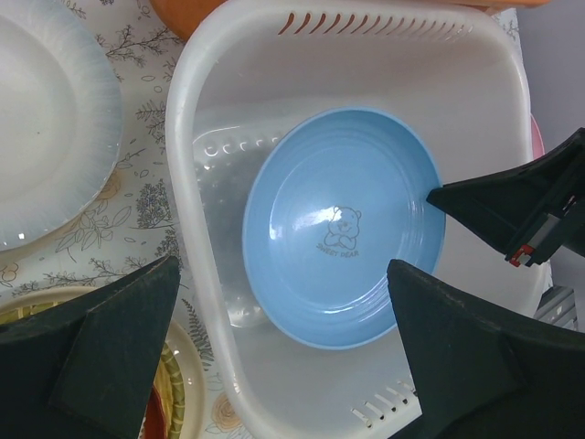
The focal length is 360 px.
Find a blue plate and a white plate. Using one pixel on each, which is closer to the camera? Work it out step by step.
Blue plate: pixel (338, 208), depth ≈ 30.5 cm
White plate: pixel (59, 87), depth ≈ 25.5 cm
Comparison: 25.5 < 30.5
Answer: white plate
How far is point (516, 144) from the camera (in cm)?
34.8
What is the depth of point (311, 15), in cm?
20.9
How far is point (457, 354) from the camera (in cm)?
9.0
